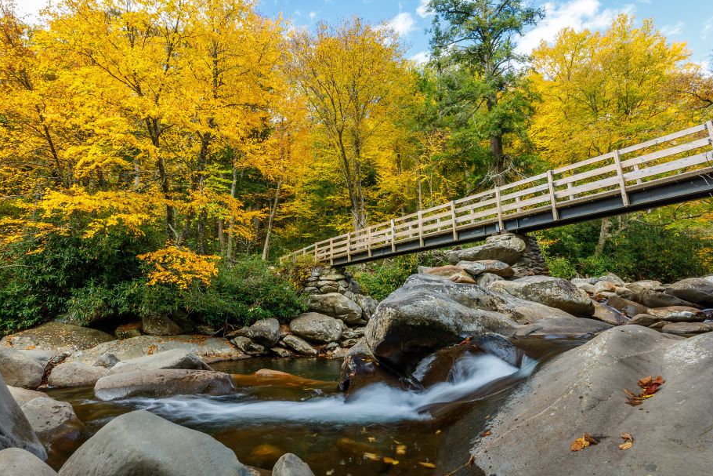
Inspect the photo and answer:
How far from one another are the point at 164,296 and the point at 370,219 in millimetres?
15275

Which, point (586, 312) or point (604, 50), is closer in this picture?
point (586, 312)

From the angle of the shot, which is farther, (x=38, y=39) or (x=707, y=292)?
(x=707, y=292)

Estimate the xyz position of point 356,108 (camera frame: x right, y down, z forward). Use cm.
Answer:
(-5, -623, 1743)

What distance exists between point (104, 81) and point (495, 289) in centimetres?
1106

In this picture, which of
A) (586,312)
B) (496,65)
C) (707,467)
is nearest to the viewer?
(707,467)

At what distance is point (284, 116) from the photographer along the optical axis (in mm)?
16891

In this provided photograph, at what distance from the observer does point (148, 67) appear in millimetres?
8428

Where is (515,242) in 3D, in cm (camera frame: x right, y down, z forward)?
(618, 16, 1454)

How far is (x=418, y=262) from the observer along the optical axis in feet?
58.8

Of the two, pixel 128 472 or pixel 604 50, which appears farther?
pixel 604 50

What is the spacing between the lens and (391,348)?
18.3 feet

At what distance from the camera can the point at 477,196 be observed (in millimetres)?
13104

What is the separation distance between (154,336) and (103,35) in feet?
25.2

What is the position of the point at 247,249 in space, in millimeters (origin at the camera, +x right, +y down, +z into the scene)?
(-6120, 636, 20381)

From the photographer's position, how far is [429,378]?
520cm

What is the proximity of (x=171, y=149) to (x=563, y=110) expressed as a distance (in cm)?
1931

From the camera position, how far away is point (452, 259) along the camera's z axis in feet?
54.1

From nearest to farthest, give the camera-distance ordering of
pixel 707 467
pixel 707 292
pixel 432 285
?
pixel 707 467 < pixel 432 285 < pixel 707 292

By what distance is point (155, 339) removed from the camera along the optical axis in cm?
971

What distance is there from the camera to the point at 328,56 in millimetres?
16672

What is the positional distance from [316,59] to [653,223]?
17.9 m

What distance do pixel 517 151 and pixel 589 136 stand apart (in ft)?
11.8
